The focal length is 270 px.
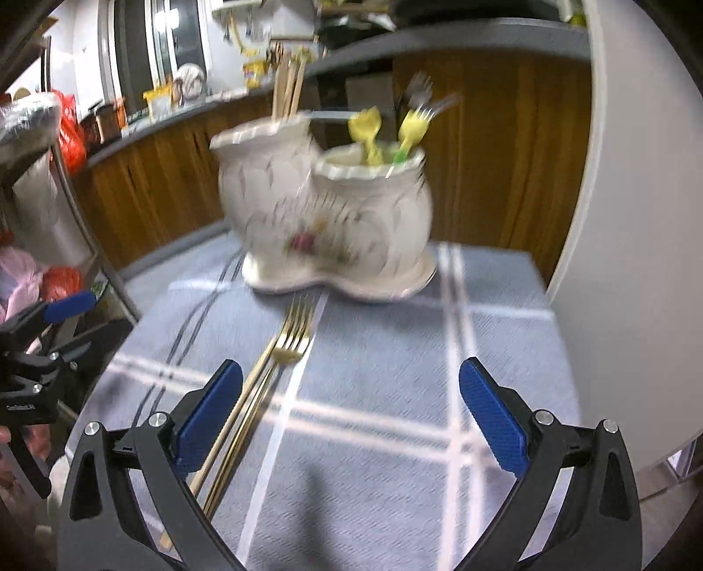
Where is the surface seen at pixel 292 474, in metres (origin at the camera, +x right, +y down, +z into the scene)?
(-0.034, 0.113, 0.134)

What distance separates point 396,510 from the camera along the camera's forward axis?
0.11 m

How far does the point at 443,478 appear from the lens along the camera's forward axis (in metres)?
0.12

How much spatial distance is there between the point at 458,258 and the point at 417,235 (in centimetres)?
10.5

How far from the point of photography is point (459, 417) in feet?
0.49

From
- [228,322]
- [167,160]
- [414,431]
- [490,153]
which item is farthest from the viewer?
[167,160]

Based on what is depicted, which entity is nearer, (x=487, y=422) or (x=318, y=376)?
(x=487, y=422)

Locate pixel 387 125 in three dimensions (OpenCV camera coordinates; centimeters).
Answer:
(9.0, -37.2, 53.2)

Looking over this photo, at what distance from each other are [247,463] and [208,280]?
219mm

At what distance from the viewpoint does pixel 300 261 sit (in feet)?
0.74

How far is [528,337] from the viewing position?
18.4 centimetres

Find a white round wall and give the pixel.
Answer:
[637,220]

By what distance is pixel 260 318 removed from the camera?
23.7 cm

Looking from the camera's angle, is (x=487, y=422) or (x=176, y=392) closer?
(x=487, y=422)

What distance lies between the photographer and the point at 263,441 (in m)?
0.15

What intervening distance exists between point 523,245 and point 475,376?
37.5 centimetres

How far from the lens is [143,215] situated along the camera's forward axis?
1.14 meters

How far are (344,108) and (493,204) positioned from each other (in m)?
0.51

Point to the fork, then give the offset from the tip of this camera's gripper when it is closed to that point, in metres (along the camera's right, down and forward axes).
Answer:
(292, 330), offset (-0.048, -0.002, 0.093)
